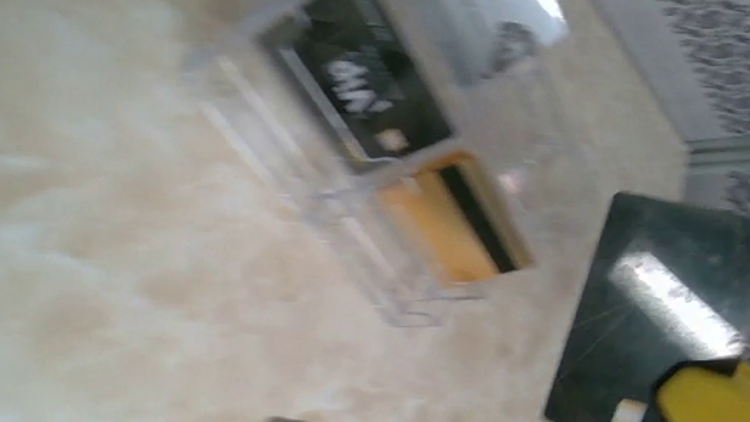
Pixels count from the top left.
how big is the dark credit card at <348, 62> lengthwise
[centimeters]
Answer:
8.3 centimetres
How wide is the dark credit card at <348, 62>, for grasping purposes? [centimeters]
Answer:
5.1 centimetres
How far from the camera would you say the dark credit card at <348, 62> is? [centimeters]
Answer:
24.8 centimetres
